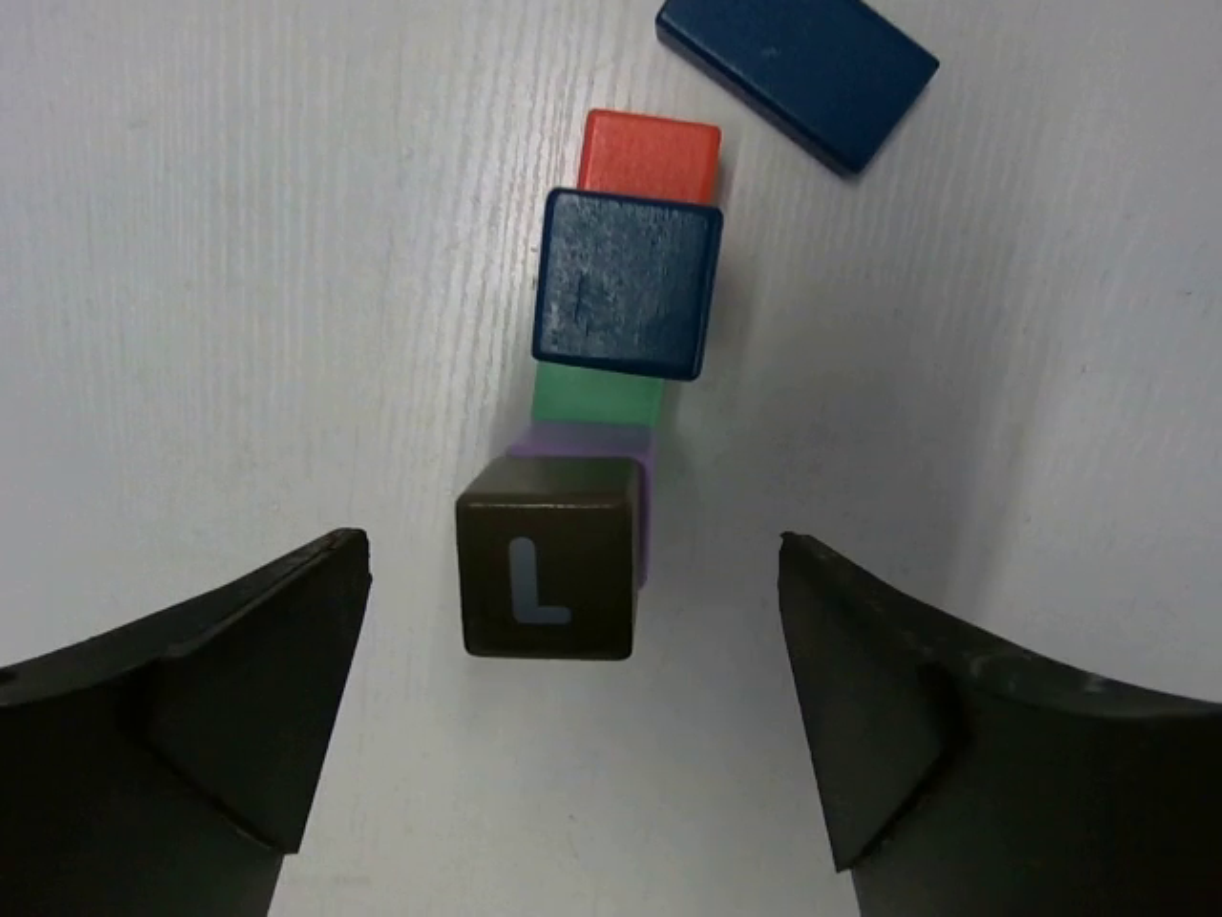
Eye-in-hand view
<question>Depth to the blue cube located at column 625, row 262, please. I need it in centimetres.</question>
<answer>The camera is 12.6 centimetres from the blue cube located at column 625, row 262.</answer>
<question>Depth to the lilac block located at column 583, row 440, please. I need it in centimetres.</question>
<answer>The camera is 15.8 centimetres from the lilac block located at column 583, row 440.</answer>
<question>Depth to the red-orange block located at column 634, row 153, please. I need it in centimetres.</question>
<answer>The camera is 16.3 centimetres from the red-orange block located at column 634, row 153.</answer>
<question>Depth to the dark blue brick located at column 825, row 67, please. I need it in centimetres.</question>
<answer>The camera is 17.0 centimetres from the dark blue brick located at column 825, row 67.</answer>
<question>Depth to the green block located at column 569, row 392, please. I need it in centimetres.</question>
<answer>The camera is 17.7 centimetres from the green block located at column 569, row 392.</answer>
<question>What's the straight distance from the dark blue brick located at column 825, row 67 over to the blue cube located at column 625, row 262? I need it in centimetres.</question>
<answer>Somewhere around 8.6 centimetres.</answer>
